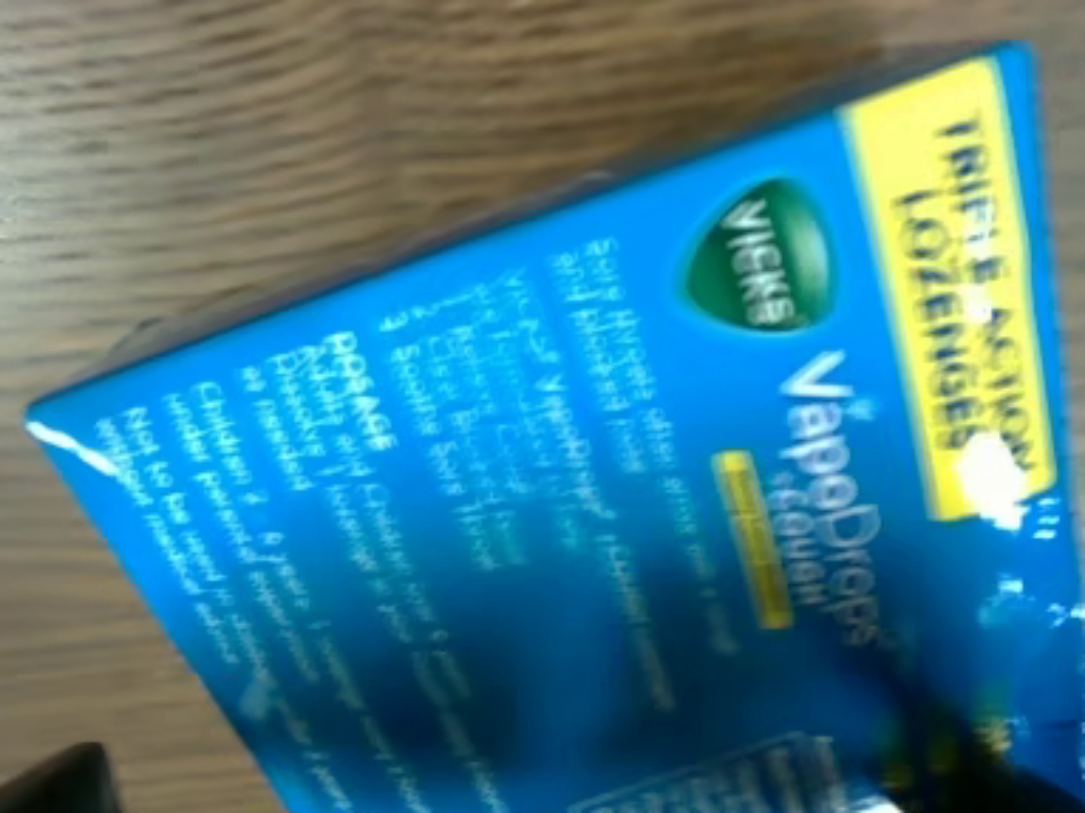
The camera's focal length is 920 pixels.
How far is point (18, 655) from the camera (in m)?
0.118
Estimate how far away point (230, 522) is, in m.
0.067
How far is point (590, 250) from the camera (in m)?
0.059
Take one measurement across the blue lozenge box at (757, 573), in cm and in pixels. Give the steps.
True span ≈ 6.8 cm
Opposite edges: (255, 754), (1068, 462)
Apparent span = √((1068 - 255)² + (754 - 462)²) = 864 px
